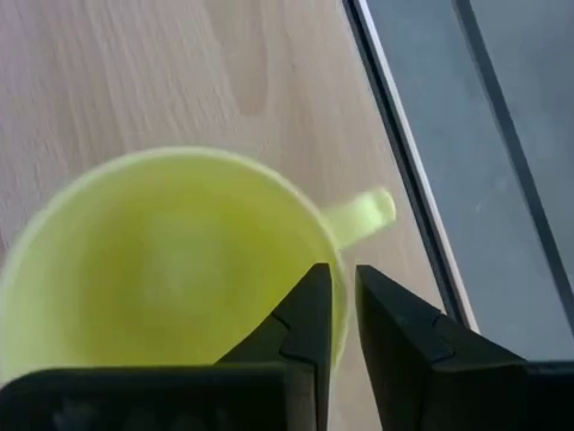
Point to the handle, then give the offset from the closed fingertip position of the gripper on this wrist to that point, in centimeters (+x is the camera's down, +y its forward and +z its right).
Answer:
(360, 214), offset (-1.9, 10.9, 2.3)

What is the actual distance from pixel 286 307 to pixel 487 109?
179.0cm

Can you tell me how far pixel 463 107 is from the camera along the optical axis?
154.7cm

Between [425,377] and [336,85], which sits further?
[336,85]

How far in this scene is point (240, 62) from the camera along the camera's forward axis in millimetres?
207

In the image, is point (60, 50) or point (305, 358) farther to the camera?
point (60, 50)

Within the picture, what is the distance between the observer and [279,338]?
0.07 meters

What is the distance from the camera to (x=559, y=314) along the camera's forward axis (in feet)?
5.14

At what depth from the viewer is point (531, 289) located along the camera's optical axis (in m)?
1.54

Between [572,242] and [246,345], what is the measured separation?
6.722ft

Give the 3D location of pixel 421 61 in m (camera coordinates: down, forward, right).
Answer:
(-0.614, 1.510, 0.538)

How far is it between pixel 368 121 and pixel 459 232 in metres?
1.40

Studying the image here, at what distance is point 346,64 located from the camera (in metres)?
0.22

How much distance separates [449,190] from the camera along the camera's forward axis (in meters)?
1.48

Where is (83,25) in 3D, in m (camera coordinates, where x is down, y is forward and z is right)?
(-0.089, 0.189, -0.096)

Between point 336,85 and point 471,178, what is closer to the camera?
point 336,85

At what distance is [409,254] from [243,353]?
0.596 ft

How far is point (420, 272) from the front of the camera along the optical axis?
0.743 feet
